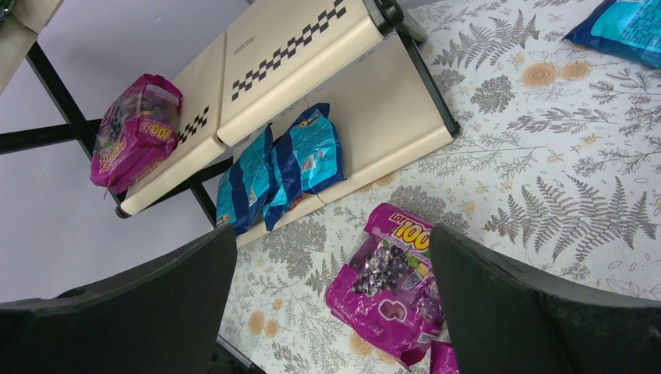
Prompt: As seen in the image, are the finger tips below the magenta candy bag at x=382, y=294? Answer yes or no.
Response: no

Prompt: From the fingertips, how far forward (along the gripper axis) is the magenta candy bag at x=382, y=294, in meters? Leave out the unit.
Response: 0.080

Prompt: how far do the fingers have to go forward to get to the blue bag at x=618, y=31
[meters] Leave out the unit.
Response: 0.302

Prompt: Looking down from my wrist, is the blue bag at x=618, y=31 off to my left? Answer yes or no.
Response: no

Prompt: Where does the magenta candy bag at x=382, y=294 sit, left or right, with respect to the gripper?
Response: right

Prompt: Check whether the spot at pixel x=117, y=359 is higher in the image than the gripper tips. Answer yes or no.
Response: no

